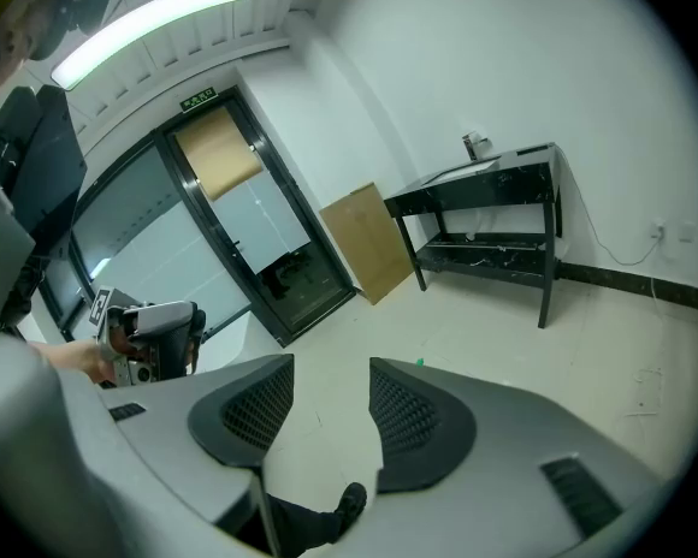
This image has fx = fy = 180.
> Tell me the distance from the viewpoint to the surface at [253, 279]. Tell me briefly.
From the viewpoint of this photo, the surface at [253, 279] is 157.7 cm away.
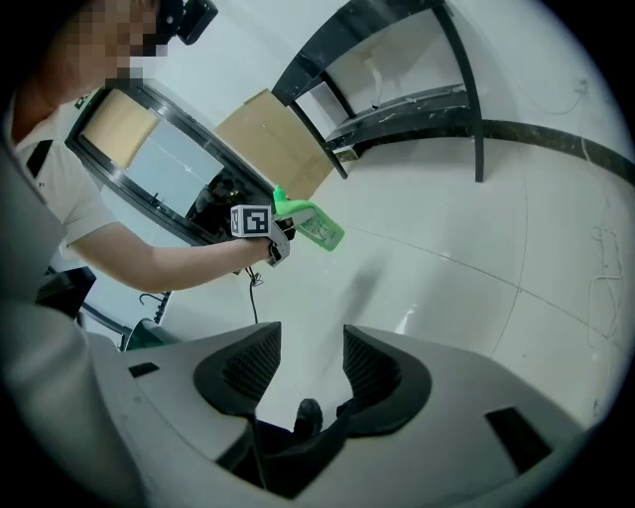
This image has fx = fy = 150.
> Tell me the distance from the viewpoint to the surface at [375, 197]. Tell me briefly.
From the viewpoint of this photo, the surface at [375, 197] is 83.8 cm away.
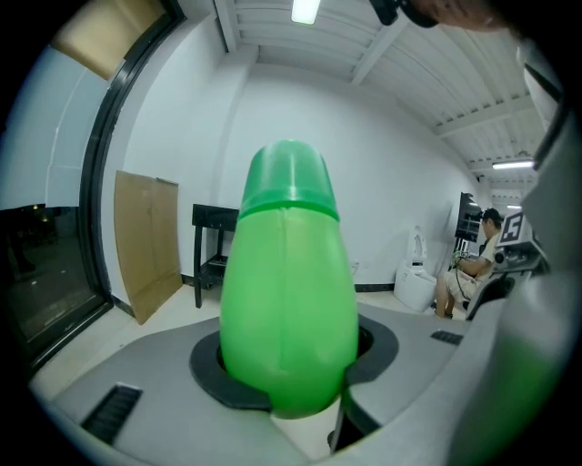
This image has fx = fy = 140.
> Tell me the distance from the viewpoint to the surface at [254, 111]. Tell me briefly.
From the viewpoint of this photo, the surface at [254, 111] is 114.2 cm away.
